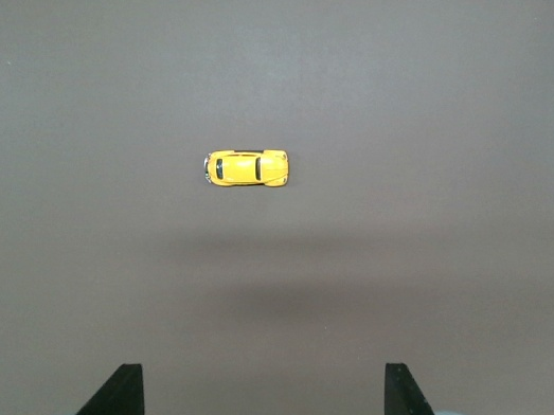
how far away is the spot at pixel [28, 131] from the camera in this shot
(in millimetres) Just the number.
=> 553
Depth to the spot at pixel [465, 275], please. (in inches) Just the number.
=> 22.4
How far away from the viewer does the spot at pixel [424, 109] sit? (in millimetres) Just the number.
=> 529
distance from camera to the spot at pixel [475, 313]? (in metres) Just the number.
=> 0.577
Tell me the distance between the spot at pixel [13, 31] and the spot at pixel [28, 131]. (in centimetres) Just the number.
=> 12.4
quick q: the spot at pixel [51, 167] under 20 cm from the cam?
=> nope
